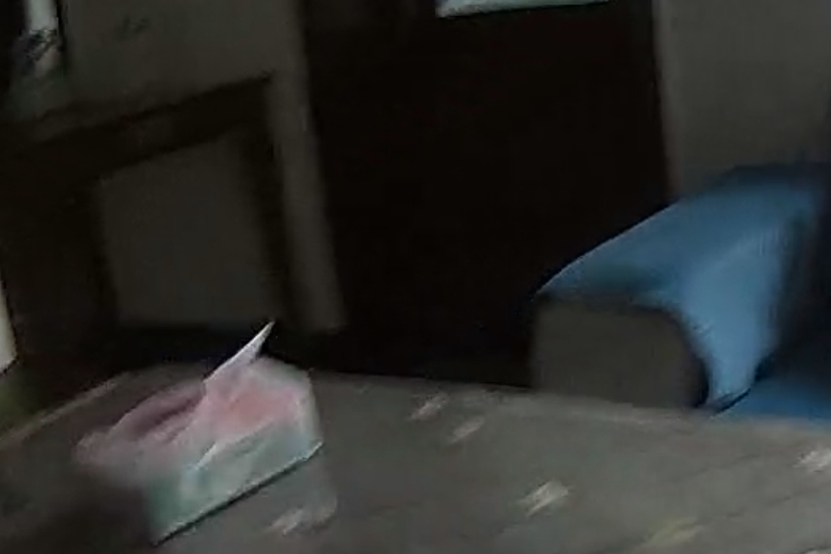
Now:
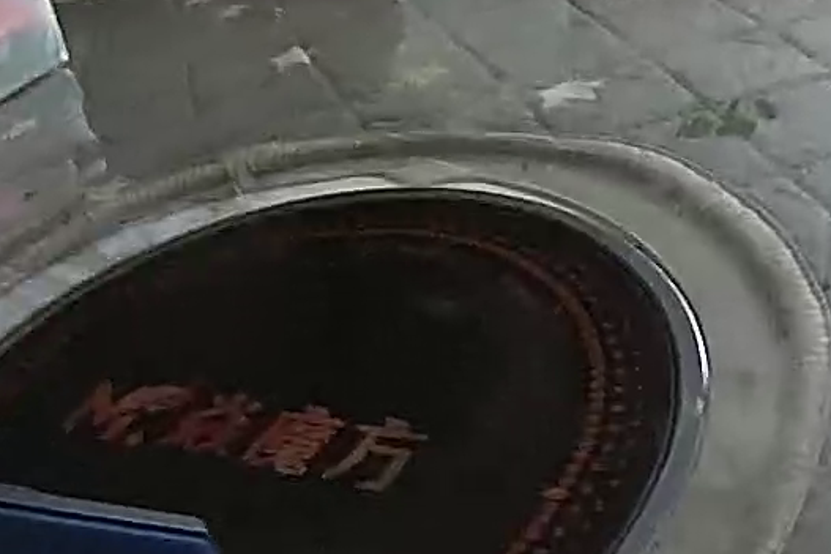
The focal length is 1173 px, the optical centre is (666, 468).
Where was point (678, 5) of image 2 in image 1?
out of view
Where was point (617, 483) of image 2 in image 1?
out of view
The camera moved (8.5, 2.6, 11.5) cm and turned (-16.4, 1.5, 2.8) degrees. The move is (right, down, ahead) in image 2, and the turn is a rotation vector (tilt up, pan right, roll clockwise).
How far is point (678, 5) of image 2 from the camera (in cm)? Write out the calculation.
In image 1: out of view, so can't triangulate
Depth ≈ 47.3 cm
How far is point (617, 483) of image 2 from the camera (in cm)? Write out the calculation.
In image 1: out of view, so can't triangulate
Depth ≈ 25.6 cm
